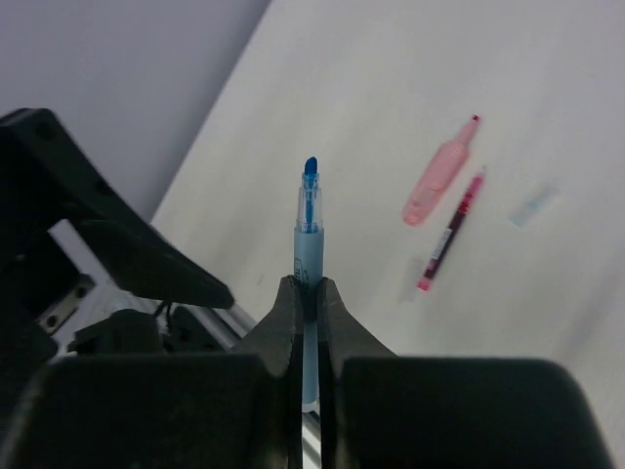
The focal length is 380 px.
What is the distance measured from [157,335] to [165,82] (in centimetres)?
40.8

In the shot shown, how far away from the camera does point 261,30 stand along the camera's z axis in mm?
610

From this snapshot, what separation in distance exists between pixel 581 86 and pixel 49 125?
37.8 cm

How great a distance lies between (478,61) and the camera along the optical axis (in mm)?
375

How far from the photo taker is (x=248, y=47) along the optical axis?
2.026 feet

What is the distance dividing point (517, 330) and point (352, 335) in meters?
0.253

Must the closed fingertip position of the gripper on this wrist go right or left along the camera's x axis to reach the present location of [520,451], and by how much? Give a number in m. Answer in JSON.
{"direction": "right", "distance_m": 0.017}

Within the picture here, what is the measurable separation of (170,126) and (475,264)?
1.719 feet

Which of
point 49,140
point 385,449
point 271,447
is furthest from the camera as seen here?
point 49,140

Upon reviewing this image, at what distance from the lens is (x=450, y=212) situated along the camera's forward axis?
0.347 meters

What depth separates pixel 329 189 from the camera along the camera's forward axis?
0.436 metres

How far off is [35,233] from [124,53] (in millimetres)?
473

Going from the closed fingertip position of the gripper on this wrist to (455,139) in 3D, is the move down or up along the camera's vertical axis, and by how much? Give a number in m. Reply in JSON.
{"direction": "up", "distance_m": 0.113}

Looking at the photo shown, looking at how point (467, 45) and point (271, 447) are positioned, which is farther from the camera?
point (467, 45)

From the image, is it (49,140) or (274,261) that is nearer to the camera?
(49,140)

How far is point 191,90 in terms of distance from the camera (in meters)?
0.625

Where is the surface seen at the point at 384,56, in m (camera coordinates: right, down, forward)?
(0.080, -0.214, 0.447)

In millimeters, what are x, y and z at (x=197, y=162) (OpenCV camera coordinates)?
(-188, -121, 605)

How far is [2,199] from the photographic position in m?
0.160

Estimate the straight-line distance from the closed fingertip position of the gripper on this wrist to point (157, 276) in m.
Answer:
0.091

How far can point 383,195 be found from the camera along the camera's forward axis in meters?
0.393

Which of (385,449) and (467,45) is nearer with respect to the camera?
(385,449)

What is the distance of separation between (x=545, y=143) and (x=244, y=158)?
0.369 m

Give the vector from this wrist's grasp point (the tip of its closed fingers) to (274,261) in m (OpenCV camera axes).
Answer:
(-0.047, 0.007, 0.304)

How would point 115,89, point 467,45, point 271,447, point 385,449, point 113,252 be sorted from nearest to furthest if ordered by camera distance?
point 385,449 < point 271,447 < point 113,252 < point 467,45 < point 115,89

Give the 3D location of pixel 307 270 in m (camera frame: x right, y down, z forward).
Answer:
(-0.003, 0.011, 0.135)

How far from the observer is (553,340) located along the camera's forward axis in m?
0.276
